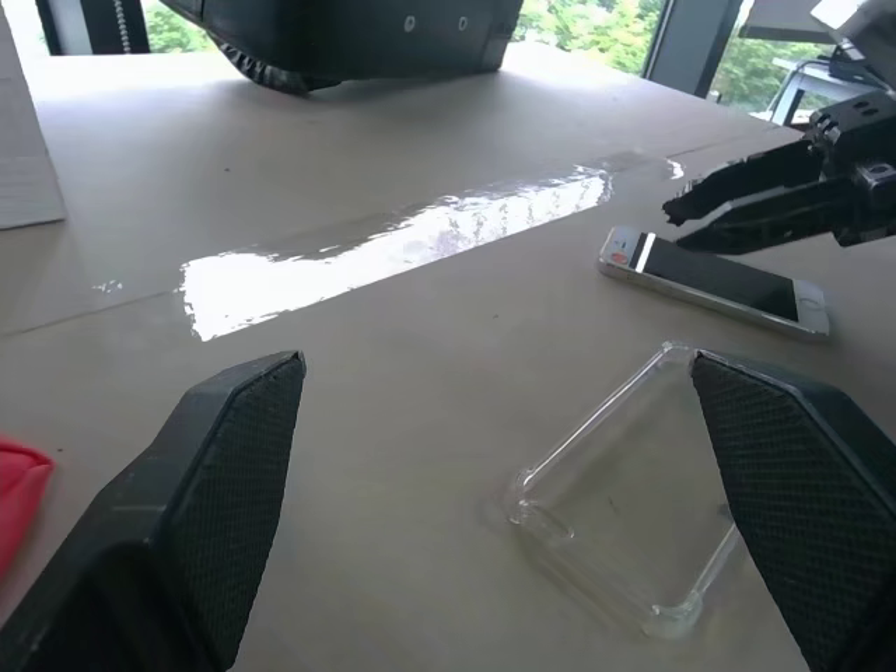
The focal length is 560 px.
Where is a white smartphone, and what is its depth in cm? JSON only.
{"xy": [714, 283], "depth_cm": 29.1}
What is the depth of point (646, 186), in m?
0.411
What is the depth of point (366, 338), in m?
0.224
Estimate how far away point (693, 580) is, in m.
0.157
